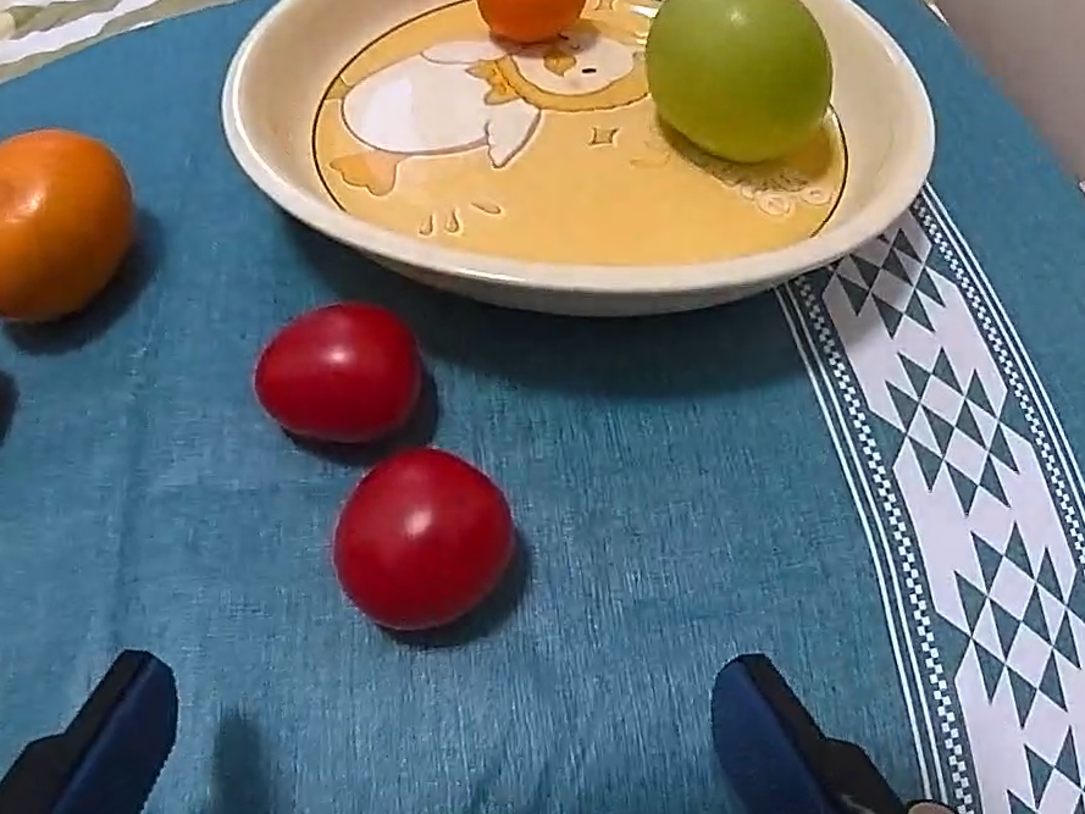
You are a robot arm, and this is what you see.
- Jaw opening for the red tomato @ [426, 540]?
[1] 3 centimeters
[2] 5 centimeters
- 1
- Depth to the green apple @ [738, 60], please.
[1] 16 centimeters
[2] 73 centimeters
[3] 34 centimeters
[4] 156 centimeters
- 1
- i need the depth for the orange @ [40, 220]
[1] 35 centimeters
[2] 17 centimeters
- 2
